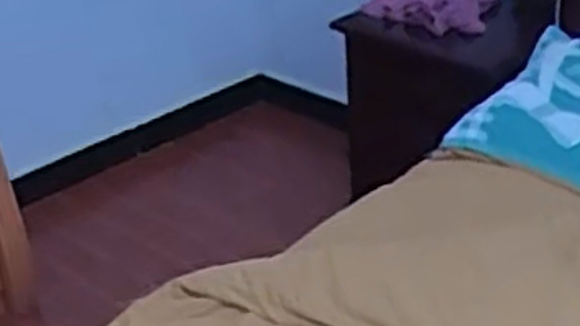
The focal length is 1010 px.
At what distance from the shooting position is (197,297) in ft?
4.79

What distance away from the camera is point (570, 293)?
1.39 metres

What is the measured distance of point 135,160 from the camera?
8.763 ft

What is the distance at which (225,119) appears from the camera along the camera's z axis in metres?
2.74

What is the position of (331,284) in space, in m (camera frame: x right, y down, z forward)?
(0.059, 0.174, 1.452)

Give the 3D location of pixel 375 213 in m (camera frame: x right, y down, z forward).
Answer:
(0.141, 0.083, 1.666)

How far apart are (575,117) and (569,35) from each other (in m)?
0.24

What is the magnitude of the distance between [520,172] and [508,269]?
293 millimetres

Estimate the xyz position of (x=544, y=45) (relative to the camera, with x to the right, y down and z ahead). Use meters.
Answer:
(0.500, -0.232, 1.963)

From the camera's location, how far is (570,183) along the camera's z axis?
5.398 feet

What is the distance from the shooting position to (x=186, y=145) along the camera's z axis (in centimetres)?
273.7

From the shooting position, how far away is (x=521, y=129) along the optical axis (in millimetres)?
1759

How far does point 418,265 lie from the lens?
1467mm

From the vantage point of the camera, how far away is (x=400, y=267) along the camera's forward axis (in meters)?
1.47
